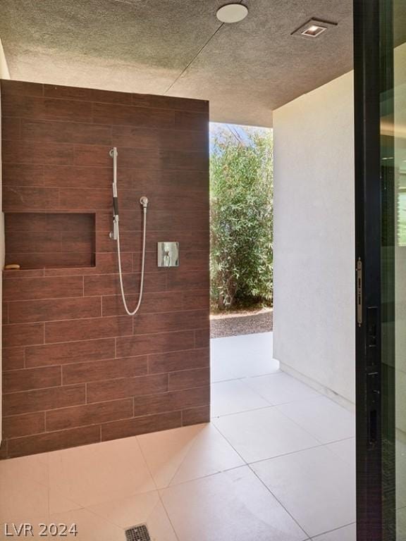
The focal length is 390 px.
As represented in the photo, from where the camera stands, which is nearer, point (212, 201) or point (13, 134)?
point (13, 134)

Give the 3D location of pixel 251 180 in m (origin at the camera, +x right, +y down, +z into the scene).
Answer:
(0.66, -1.22, 5.28)

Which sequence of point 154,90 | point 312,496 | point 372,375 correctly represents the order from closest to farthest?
point 372,375 < point 312,496 < point 154,90

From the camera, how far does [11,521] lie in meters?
1.83

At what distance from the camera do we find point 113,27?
216cm

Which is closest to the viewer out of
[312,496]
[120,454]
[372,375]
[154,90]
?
[372,375]

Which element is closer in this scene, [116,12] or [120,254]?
[116,12]

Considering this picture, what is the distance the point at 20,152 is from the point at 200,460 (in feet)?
7.01

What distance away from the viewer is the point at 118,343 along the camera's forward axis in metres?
2.57

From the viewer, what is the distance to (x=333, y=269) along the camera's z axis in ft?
10.1

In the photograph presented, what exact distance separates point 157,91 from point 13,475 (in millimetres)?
2883

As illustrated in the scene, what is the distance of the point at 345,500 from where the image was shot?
6.42 ft

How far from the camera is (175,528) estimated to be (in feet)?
5.81

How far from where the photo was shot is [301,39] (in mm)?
2309

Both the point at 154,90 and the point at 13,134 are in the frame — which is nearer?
the point at 13,134

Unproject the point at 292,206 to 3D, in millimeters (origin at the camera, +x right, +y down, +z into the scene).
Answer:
(822, -594, 3572)

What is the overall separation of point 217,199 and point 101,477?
3723 mm

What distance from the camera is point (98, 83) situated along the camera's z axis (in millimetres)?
2988

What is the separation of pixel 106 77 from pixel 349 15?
170cm

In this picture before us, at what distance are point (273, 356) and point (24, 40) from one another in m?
3.33

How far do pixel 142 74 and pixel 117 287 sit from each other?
5.16ft

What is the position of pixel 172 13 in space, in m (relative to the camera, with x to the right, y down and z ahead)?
(-0.16, -1.35, 2.04)

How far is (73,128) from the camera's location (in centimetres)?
241
